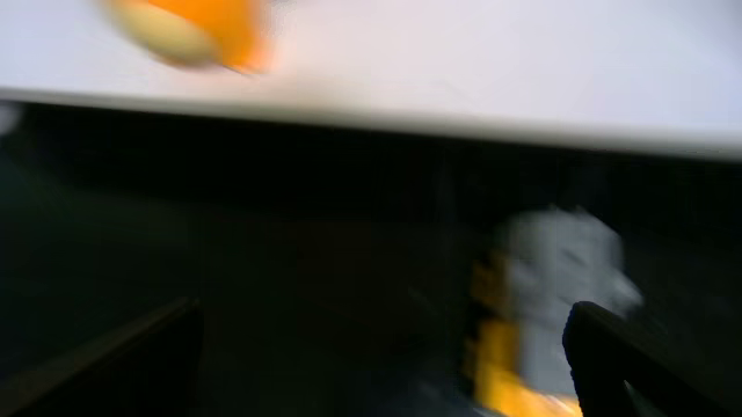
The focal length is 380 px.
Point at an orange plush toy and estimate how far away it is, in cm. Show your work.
Position in the image: (194, 30)
Edge pixels: (130, 35), (263, 35)
Span in the image = 263 - 130 = 133 px
Real span ~ 6.0 cm
Distance from the camera = focal length * real span / span in the image = 380 * 6.0 / 133 = 17.1 cm
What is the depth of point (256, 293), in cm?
24.6
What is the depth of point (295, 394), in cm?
22.1
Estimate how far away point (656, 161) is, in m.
0.252
